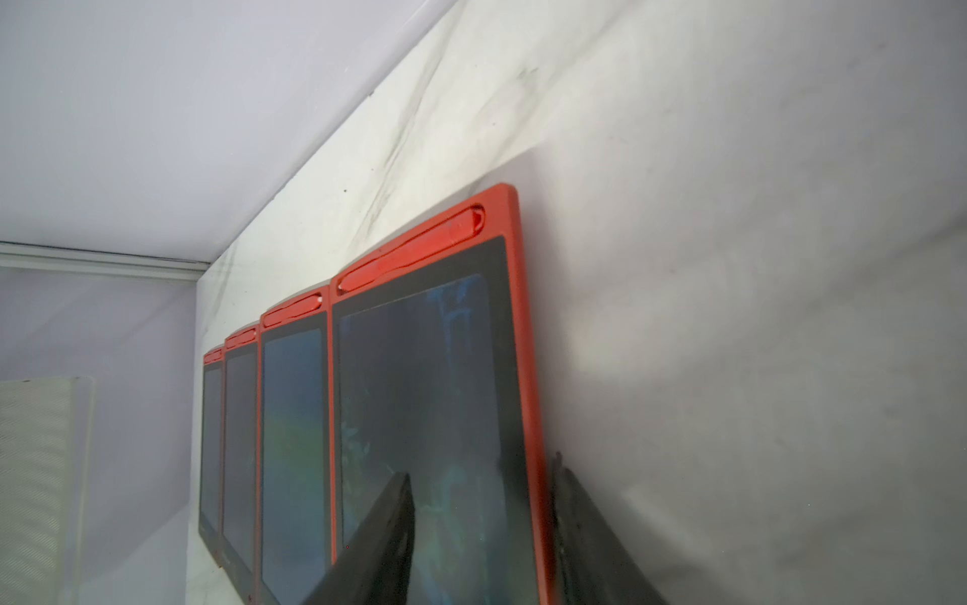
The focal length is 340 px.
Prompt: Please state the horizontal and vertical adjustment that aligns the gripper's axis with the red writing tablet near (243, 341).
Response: 23.5 cm left, then 10.0 cm down

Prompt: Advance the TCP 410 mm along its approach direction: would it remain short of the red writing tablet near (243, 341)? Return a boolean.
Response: false

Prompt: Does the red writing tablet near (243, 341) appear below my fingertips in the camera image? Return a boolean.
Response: false

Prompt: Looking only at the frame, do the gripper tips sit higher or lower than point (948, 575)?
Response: higher

